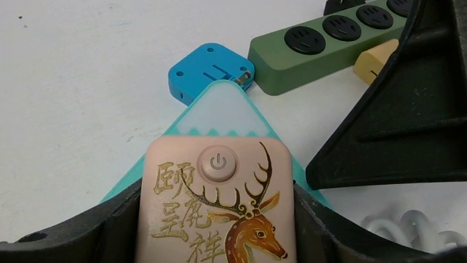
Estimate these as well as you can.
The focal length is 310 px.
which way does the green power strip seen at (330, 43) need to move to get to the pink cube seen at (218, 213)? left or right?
left
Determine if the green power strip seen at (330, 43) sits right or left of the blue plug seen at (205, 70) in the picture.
right
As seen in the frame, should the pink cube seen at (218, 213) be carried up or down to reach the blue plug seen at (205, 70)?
up
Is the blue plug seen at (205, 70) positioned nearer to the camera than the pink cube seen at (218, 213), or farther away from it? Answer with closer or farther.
farther
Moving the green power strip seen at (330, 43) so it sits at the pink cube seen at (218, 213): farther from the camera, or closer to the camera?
closer
